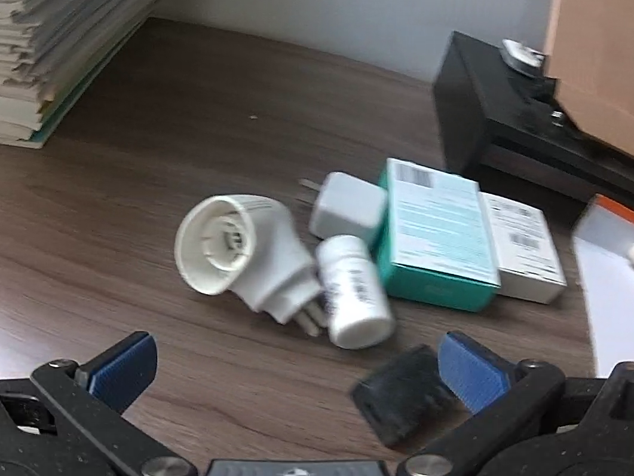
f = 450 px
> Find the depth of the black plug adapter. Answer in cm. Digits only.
19.5
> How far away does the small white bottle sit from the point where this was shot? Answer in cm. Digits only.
21.8
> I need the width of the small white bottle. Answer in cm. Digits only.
3.0
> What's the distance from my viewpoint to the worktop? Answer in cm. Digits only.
22.5
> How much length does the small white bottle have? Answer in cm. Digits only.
6.2
